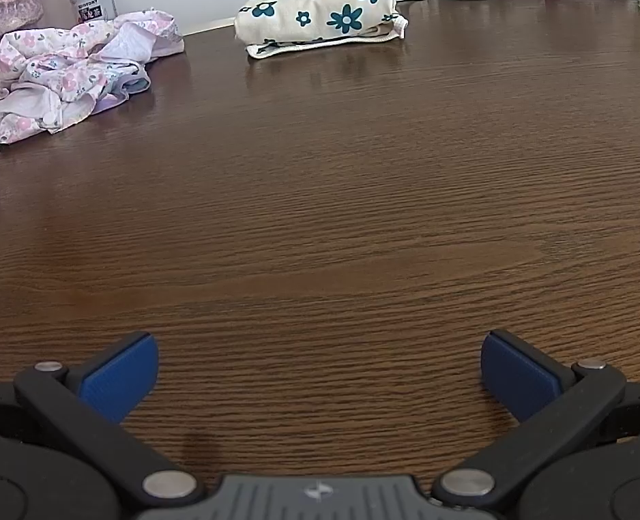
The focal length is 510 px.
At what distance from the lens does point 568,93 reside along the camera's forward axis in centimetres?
31.2

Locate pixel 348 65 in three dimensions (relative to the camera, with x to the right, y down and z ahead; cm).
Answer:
(2.5, -17.0, 42.5)

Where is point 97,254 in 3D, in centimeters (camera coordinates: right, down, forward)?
(-11.9, -0.1, 25.5)

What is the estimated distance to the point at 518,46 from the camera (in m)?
0.40

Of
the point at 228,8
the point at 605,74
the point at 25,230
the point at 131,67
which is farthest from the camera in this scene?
the point at 228,8

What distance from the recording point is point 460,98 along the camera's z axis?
0.33 metres

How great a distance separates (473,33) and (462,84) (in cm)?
14.6

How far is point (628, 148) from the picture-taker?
24.6 cm

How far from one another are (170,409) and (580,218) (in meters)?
0.19

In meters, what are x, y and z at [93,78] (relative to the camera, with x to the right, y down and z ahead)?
(-0.227, -0.177, 0.452)

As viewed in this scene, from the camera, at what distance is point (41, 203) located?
0.32 m

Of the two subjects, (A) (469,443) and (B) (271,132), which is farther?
(B) (271,132)

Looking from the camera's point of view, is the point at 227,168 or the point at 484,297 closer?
the point at 484,297

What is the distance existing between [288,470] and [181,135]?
11.12 inches

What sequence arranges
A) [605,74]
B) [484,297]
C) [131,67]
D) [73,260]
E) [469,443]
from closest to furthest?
1. [469,443]
2. [484,297]
3. [73,260]
4. [605,74]
5. [131,67]

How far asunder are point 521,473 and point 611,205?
19.5 centimetres

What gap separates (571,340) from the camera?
0.529 feet

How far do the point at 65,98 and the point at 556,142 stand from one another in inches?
17.29

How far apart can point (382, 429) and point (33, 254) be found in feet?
0.74

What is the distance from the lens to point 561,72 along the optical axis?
13.51 inches

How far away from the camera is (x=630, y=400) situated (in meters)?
0.08

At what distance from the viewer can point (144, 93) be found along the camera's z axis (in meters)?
0.48

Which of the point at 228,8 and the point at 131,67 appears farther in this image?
the point at 228,8
